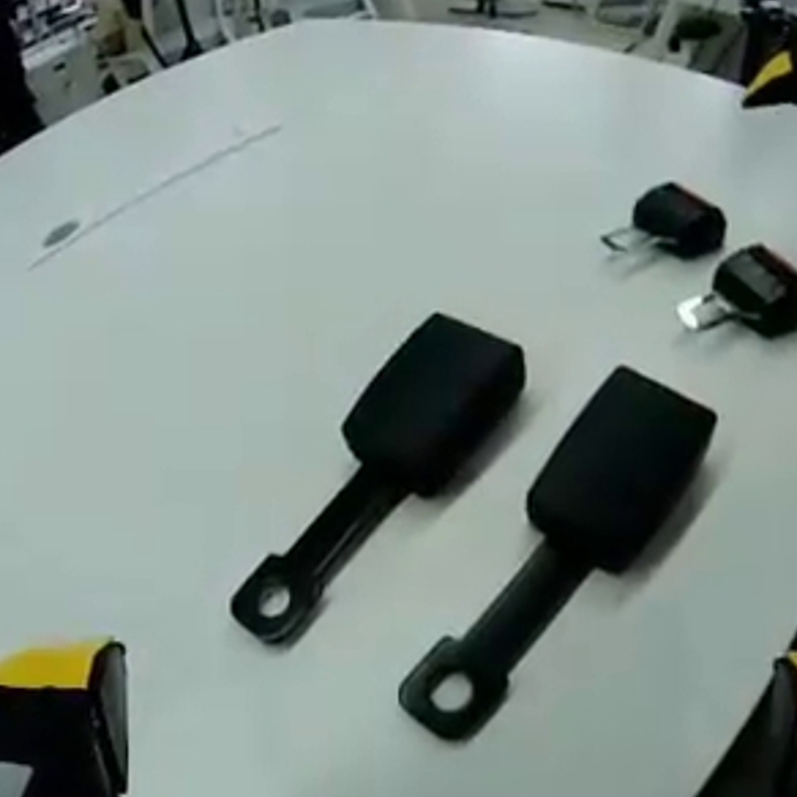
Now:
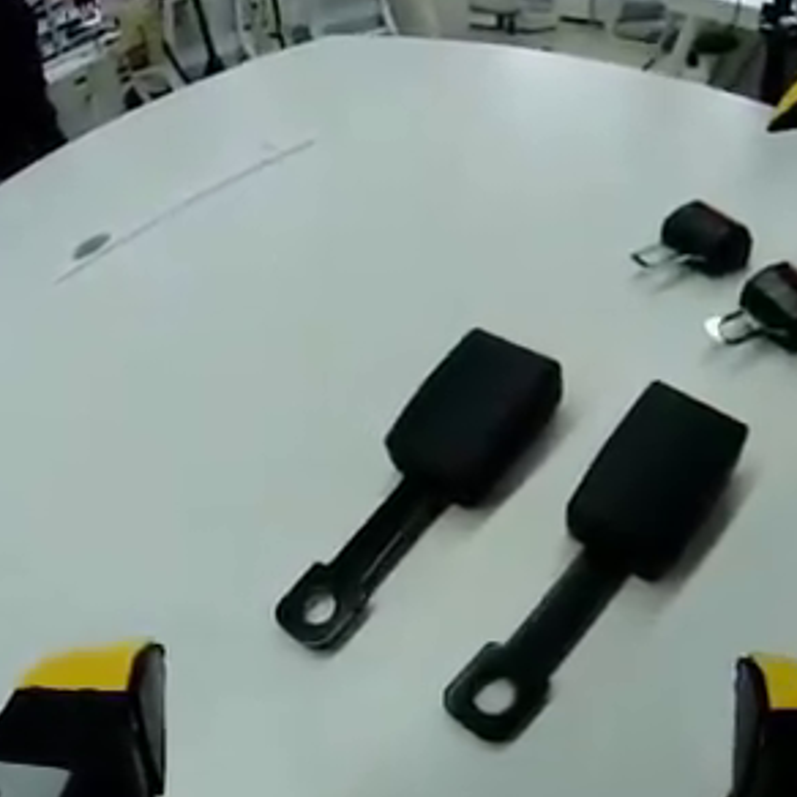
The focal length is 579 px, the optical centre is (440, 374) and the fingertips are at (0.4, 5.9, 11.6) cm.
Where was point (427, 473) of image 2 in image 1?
[385, 461]
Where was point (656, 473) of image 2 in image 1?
[621, 462]
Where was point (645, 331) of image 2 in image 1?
[614, 315]
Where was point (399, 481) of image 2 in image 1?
[357, 470]
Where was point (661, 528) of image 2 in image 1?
[626, 519]
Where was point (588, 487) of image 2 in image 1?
[549, 476]
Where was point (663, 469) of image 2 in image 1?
[628, 459]
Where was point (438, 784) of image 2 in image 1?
[397, 780]
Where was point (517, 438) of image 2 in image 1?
[477, 425]
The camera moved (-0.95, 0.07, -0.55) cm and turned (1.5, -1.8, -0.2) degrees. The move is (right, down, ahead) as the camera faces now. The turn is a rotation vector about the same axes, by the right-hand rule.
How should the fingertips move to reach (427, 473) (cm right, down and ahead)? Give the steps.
In image 1: (385, 461)
Lens distortion: small
Corrected for the turn = (385, 461) rotated by (-1.5, 1.8, 0.2) degrees = (403, 476)
Parallax in x = 403 - 427 = -24 px
Pixels from centre = 403 - 440 = -37 px
Depth = (focal length * move right - pixels from centre * move ahead) / parallax = (579 * (-0.95) - (-37) * (-0.55)) / (-24) = (-550.05 - 20.35) / (-24) = -570.4 / (-24) = 23.8 cm
Right of the camera = (x - centre x) * depth / focal length = (427 - 440) * 23.8 / 579 = -0.5 cm
Down from the camera = (y - centre y) * depth / focal length = (473 - 374) * 23.8 / 579 = 4.1 cm
From the fingertips = (right, down, depth) - fingertips = (-0.5, 4.1, 23.8) - (0.4, 5.9, 11.6) = (-0.9, -1.8, 12.2) cm
Would the fingertips close on that exact spot? no
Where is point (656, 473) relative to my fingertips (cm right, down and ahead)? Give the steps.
In image 1: (621, 462)
Lens distortion: too large to triangulate
Estimated depth: about 20.3 cm
Right of the camera: about 8.0 cm
Down from the camera: about 3.7 cm
From the fingertips = (right, down, depth) - fingertips = (8.0, 3.7, 20.3) - (0.4, 5.9, 11.6) = (7.6, -2.2, 8.7) cm
Would the fingertips close on that exact spot? no
